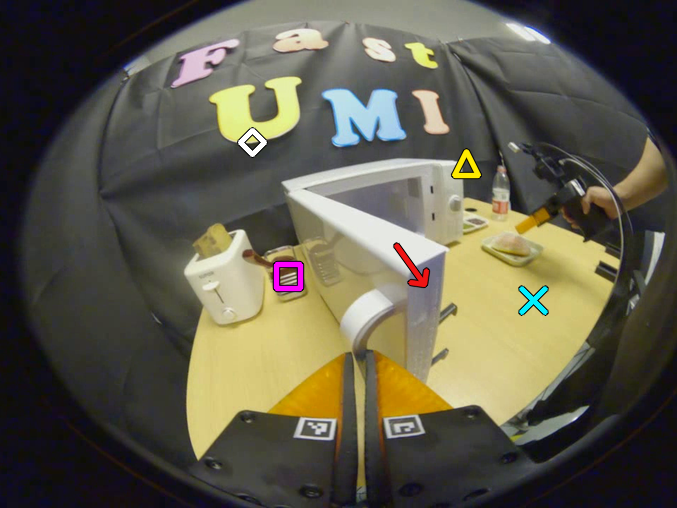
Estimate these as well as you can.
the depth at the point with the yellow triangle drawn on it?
roughly 994 mm
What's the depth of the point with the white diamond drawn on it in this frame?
roughly 646 mm
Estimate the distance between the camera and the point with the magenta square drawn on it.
roughly 506 mm
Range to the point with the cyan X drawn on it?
roughly 332 mm
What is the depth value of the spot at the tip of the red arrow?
roughly 131 mm
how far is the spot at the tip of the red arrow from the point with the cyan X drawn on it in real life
roughly 416 mm
